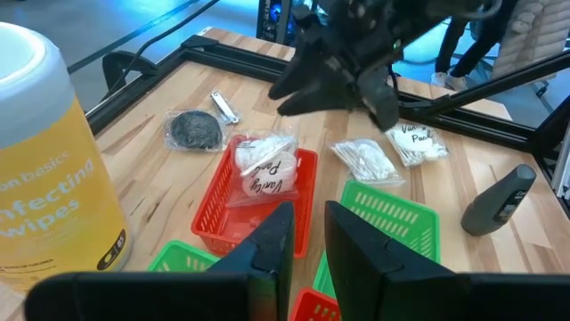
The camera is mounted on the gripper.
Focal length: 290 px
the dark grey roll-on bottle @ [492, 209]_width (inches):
1.5
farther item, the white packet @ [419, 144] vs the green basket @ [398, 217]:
white packet
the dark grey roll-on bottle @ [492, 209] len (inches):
4.4
